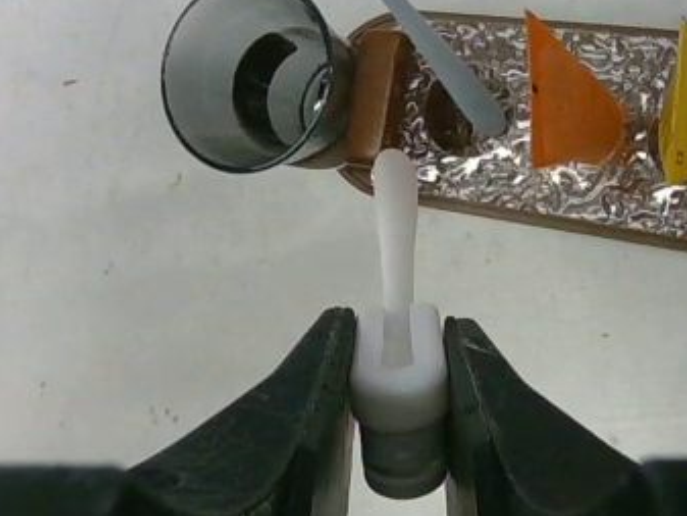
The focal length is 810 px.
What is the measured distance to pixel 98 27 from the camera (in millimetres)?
547

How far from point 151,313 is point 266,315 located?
0.087 m

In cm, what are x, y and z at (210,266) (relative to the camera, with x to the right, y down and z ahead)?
(-8.2, 0.5, 51.2)

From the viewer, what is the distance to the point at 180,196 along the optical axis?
521 mm

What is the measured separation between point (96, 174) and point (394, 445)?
47.0cm

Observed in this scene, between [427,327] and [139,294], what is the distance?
432 millimetres

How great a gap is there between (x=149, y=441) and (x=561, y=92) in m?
0.391

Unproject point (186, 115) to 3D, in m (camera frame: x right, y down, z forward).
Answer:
(-0.068, -0.062, 0.355)

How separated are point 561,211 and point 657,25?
0.136 meters

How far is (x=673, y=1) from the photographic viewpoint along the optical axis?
1.247ft

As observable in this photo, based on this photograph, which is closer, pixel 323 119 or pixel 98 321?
pixel 323 119

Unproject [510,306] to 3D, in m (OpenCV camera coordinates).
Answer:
(0.090, 0.026, 0.424)

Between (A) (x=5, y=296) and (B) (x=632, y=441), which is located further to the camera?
(A) (x=5, y=296)

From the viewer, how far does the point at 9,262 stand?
59.0cm

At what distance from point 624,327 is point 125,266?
1.054 feet

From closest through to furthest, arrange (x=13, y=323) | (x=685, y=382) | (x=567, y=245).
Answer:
1. (x=685, y=382)
2. (x=567, y=245)
3. (x=13, y=323)

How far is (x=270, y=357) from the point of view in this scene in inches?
19.45

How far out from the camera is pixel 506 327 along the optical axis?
1.397 ft

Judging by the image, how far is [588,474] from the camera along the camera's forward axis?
0.245ft

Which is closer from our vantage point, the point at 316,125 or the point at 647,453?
the point at 316,125

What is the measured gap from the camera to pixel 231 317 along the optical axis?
0.506 meters

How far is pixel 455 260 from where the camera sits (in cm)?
43.8

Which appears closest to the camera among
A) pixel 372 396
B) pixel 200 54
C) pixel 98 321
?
pixel 372 396
